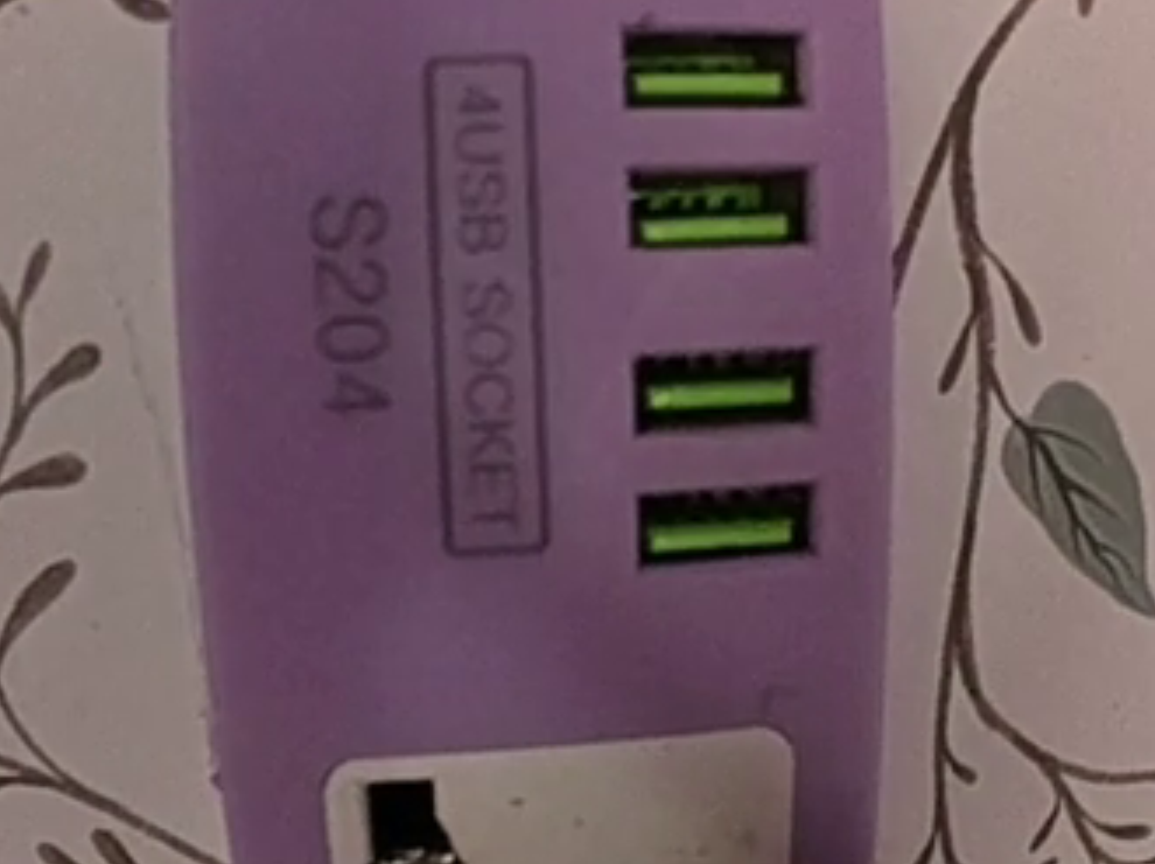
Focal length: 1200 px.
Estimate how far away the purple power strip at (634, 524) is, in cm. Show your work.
Real size ≈ 4.6 cm
Edge pixels: (194, 524), (887, 524)
Size in pixels = 887 − 194 = 693 px
Distance = focal length × real size ÷ size in pixels = 1200 × 4.6 ÷ 693 = 8.0 cm
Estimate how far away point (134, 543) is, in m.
0.105
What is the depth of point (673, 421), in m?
0.075
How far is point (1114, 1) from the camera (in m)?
0.113
